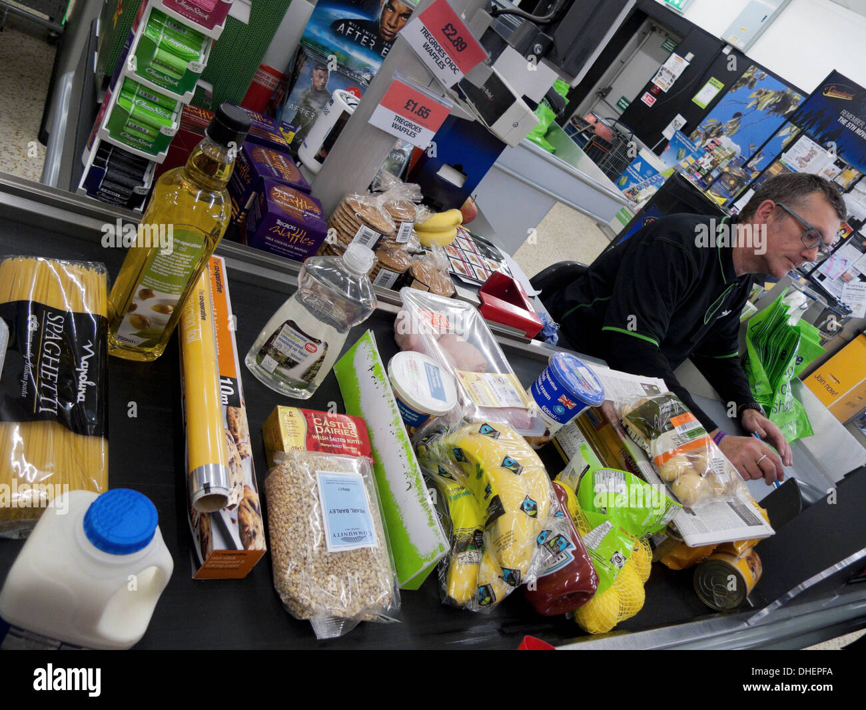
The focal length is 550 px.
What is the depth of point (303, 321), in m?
1.036
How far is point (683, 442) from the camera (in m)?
1.299
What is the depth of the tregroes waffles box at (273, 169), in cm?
147.2
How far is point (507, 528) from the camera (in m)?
0.964
